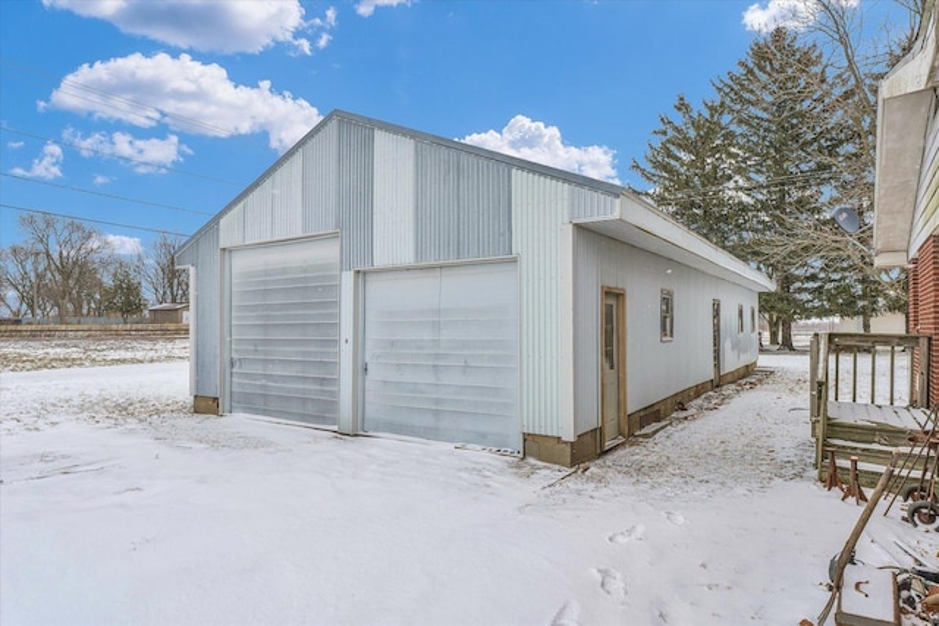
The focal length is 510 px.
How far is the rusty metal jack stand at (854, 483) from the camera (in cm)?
404.3
